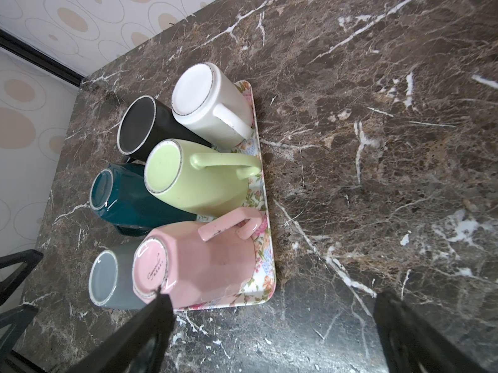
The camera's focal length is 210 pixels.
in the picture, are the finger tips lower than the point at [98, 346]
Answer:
No.
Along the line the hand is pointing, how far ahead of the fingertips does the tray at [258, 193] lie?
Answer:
18.5 cm more.
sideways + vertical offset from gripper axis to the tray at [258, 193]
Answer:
Move 2.3 cm to the left and 4.8 cm down.
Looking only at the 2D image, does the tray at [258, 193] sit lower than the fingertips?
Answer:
No.
